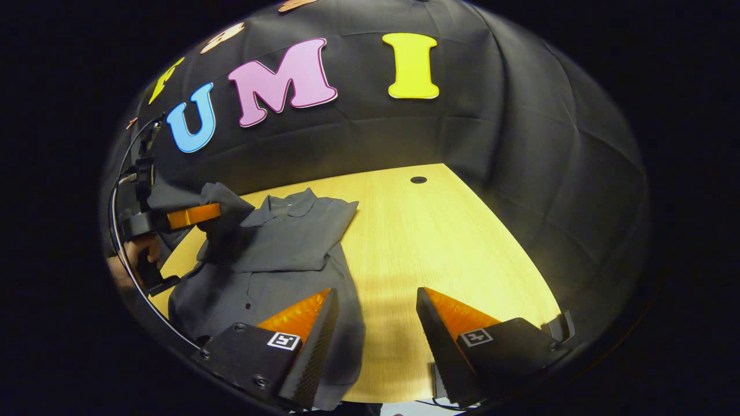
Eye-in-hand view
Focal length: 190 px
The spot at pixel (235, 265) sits 34.2 centimetres from the camera.
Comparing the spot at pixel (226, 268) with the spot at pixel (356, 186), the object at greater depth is the spot at pixel (356, 186).
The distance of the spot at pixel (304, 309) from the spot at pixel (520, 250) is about 36.5 centimetres.
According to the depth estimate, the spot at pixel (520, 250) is 26.3 centimetres from the camera.
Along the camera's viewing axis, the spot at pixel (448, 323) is 8.3 centimetres out.
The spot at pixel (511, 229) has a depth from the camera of 54.3 centimetres.
